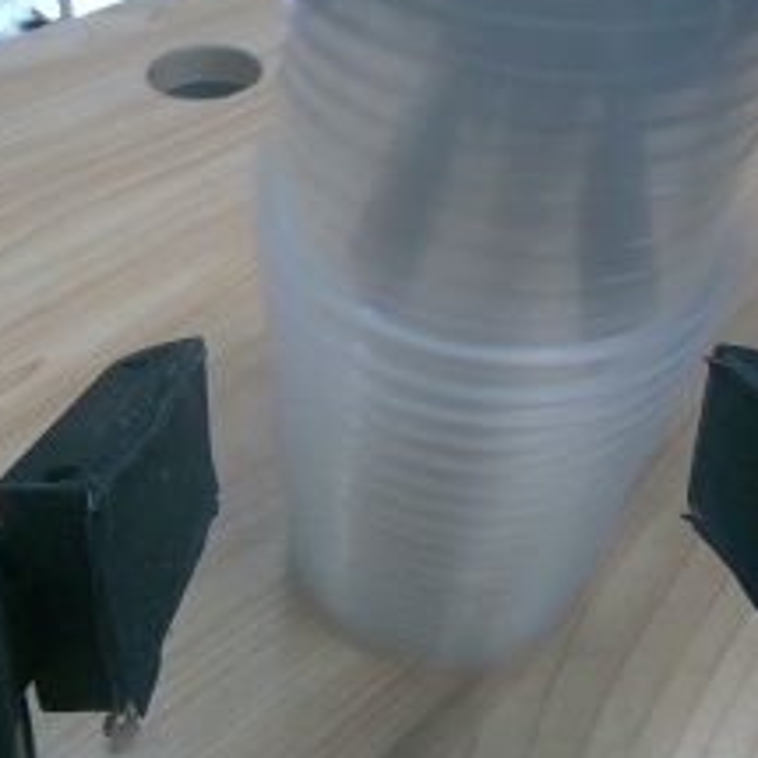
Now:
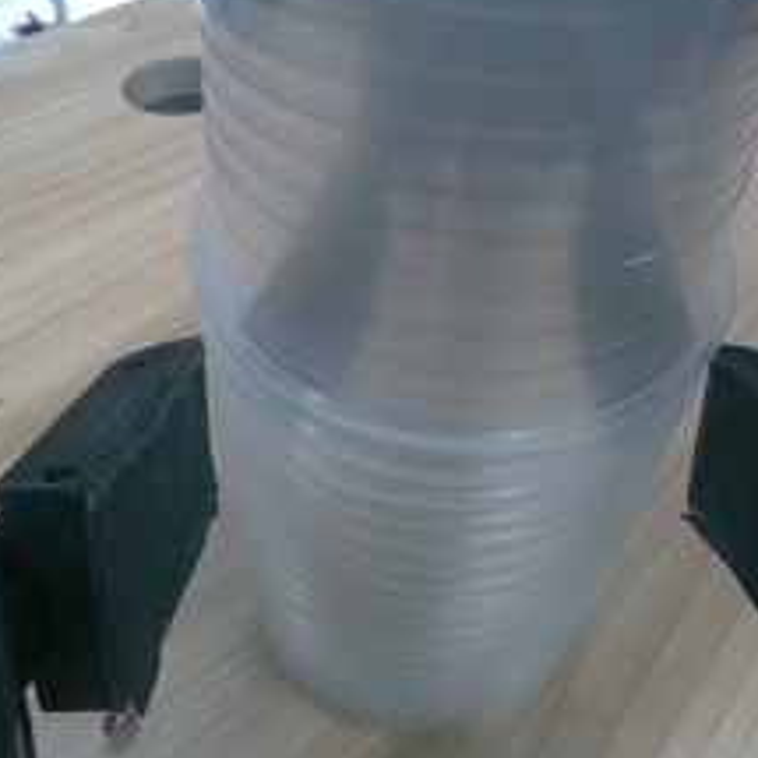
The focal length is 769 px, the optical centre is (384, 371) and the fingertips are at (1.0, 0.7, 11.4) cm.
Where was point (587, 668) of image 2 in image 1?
[598, 607]
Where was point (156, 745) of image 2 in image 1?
[190, 680]
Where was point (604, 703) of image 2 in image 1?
[614, 640]
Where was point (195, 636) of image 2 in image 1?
[228, 578]
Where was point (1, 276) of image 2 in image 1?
[37, 247]
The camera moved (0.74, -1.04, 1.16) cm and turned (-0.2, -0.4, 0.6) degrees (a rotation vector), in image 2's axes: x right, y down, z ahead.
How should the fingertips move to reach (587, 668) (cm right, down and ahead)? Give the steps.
Same point in image 1: (598, 607)
Lens distortion: small
Corrected for the turn = (598, 607) rotated by (0.2, 0.4, -0.6) degrees = (606, 602)
Shift in y = 602 − 668 = -66 px
Pixels from centre = 602 − 371 = 231 px
Depth = (focal length × move down − pixels from centre × move ahead) / shift = (769 × (-1.04) − 231 × 1.16) / (-66) = (-799.76 − 267.96) / (-66) = -1067.72 / (-66) = 16.2 cm
Right of the camera = (x − centre x) × depth / focal length = (587 − 384) × 16.2 / 769 = 4.3 cm
Down from the camera = (y − centre y) × depth / focal length = (668 − 371) × 16.2 / 769 = 6.3 cm
Offset = (right, down, depth) − fingertips = (4.3, 6.3, 16.2) − (1.0, 0.7, 11.4) = (3.3, 5.6, 4.8) cm
If I closed now, would that point be between the fingertips? no
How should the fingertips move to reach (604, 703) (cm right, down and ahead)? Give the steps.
Same point in image 1: (614, 640)
Lens distortion: small
Corrected for the turn = (614, 640) rotated by (0.2, 0.4, -0.6) degrees = (622, 635)
Shift in y = 635 − 703 = -68 px
Pixels from centre = 635 − 371 = 264 px
Depth = (focal length × move down − pixels from centre × move ahead) / shift = (769 × (-1.04) − 264 × 1.16) / (-68) = (-799.76 − 306.24) / (-68) = -1106 / (-68) = 16.3 cm
Right of the camera = (x − centre x) × depth / focal length = (604 − 384) × 16.3 / 769 = 4.7 cm
Down from the camera = (y − centre y) × depth / focal length = (703 − 371) × 16.3 / 769 = 7.0 cm
Offset = (right, down, depth) − fingertips = (4.7, 7.0, 16.3) − (1.0, 0.7, 11.4) = (3.7, 6.3, 4.9) cm
If I closed now, would that point be between the fingertips? no
